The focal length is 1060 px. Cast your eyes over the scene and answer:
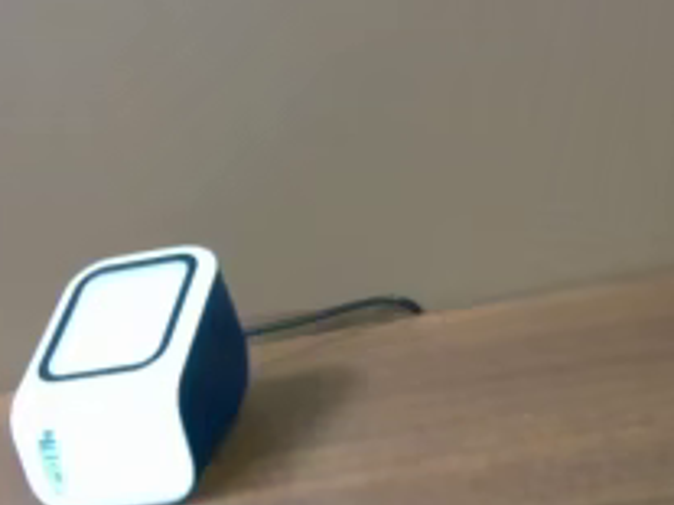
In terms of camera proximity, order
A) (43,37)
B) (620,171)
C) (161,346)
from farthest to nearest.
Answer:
(43,37)
(620,171)
(161,346)

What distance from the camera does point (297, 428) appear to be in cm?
54.7

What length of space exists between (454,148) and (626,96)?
0.099m

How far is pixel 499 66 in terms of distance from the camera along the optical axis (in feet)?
1.872

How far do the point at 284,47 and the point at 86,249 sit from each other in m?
0.178

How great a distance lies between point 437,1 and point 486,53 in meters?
0.036

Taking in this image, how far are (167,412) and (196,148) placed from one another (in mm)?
185

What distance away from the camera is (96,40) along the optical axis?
614 millimetres

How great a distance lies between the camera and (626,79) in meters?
0.559

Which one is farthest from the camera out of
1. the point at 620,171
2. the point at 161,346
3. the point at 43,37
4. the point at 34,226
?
the point at 34,226

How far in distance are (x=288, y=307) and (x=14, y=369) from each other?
18.8 cm

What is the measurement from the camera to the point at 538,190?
592mm

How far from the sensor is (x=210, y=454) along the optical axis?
532 millimetres

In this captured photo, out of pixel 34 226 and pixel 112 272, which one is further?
pixel 34 226

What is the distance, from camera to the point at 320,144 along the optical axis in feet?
2.002

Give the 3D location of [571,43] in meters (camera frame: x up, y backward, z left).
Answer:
(0.109, -0.558, -0.124)

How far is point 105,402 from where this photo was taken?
1.662 feet

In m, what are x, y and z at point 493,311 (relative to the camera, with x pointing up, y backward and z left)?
(-0.034, -0.608, -0.091)

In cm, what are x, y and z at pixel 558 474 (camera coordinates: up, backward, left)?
(-9.4, -43.6, -9.4)

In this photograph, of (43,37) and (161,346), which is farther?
(43,37)

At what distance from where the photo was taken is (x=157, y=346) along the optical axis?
52.2 cm

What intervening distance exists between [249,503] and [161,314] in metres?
0.107
